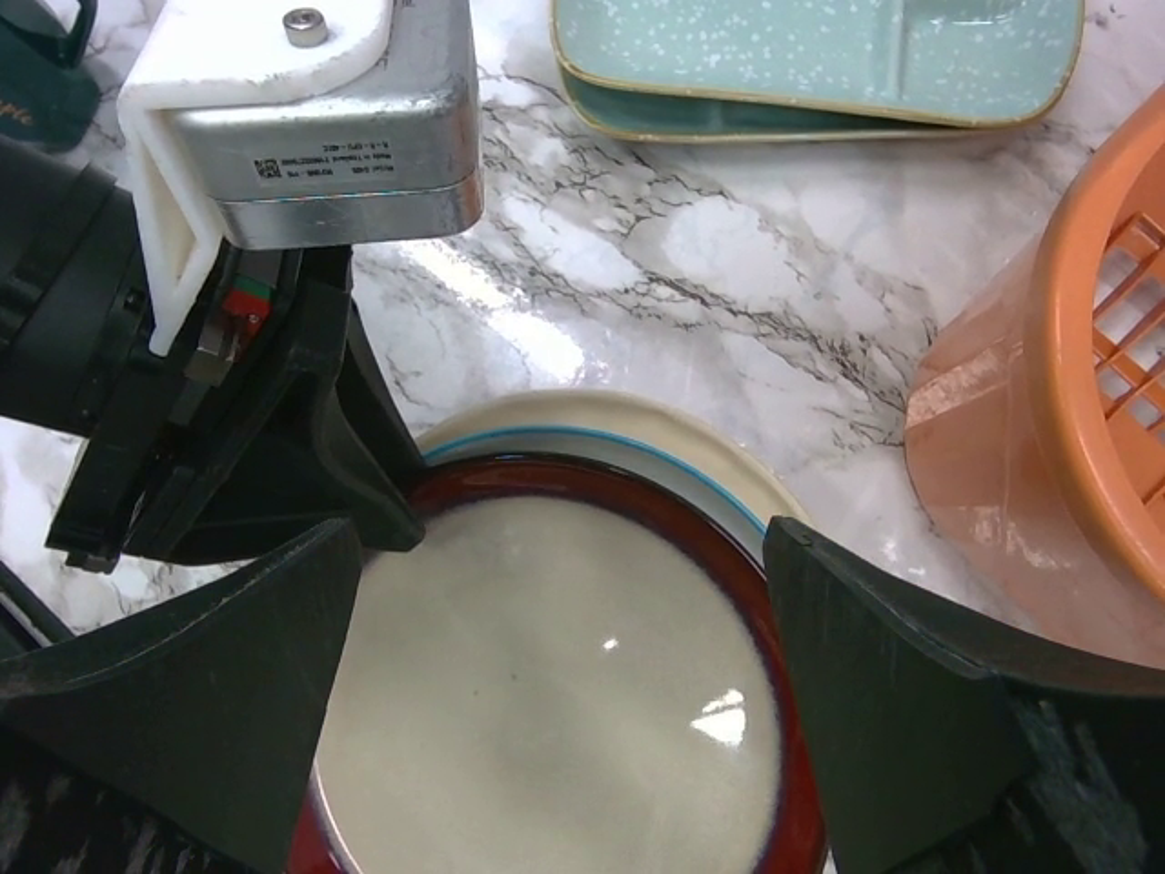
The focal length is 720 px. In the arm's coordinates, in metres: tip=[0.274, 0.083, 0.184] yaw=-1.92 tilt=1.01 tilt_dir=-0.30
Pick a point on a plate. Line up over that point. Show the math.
Plate: at (940, 62)
Spot straight below the gripper: (595, 538)
Error right in the image ~ 0.148 m
Error up in the image ~ 0.201 m
Image right, in the arm's axes = (cos(yaw), sin(yaw)) = (cos(-1.92), sin(-1.92)) = (-0.342, -0.940)
Image up, in the arm's axes = (-sin(yaw), cos(yaw)) = (0.940, -0.342)
Move = error right * image right + error up * image up = 0.148 * (-0.342, -0.940) + 0.201 * (0.940, -0.342) = (0.138, -0.208) m
Target = tip + move = (0.274, 0.083) + (0.138, -0.208) = (0.412, -0.125) m
Distance to move = sqrt(0.138**2 + (-0.208)**2) = 0.250 m
Lined up already (within 0.02 m)? 0.250 >= 0.02, so no
